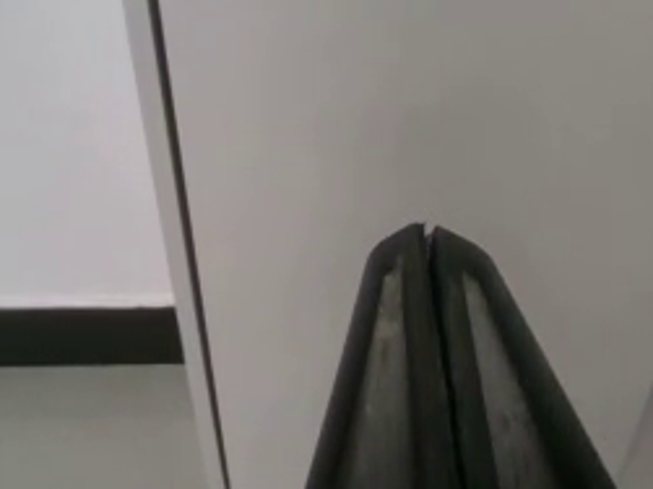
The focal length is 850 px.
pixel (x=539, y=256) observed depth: 33.5 cm.
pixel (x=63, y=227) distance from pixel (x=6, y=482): 19.2 cm.
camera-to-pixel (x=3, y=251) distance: 64.0 cm.
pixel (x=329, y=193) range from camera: 30.7 cm.
